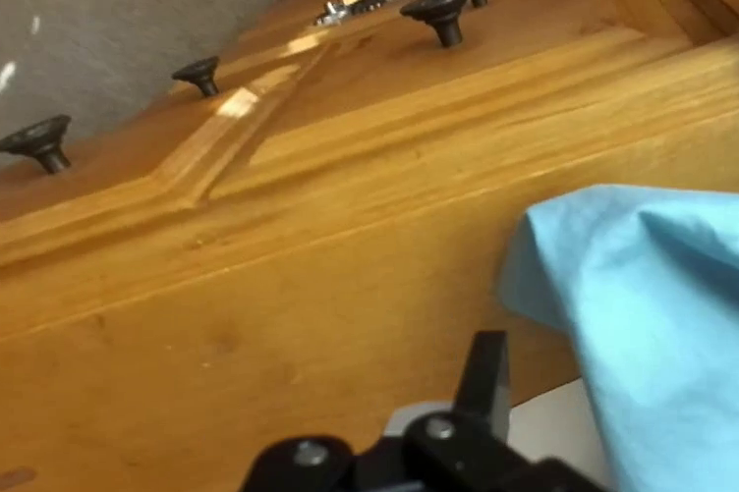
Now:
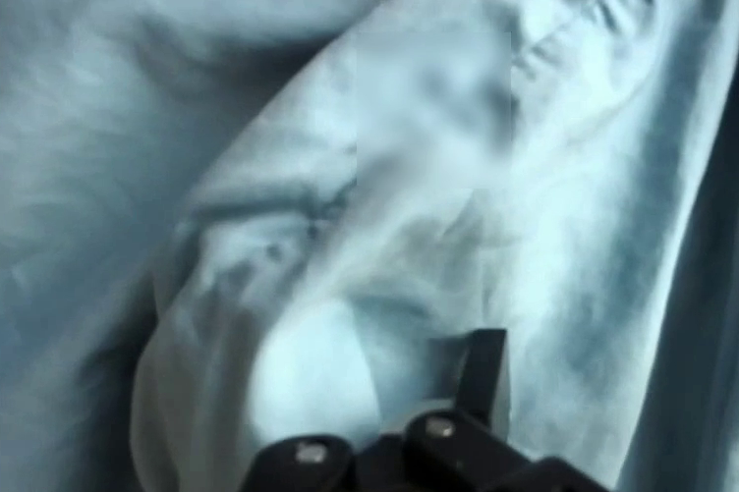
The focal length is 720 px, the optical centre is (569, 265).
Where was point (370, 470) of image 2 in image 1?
on the gripper
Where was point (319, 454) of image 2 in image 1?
on the gripper
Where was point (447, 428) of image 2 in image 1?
on the gripper
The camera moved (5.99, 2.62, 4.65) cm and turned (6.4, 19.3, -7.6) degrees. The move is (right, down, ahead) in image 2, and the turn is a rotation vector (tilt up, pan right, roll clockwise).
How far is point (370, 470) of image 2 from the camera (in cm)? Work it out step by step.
Same point in image 1: it moves with the camera, so can't triangulate
Depth: about 11.3 cm
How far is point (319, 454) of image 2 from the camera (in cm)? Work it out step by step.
Same point in image 1: it moves with the camera, so can't triangulate
Depth: about 10.7 cm
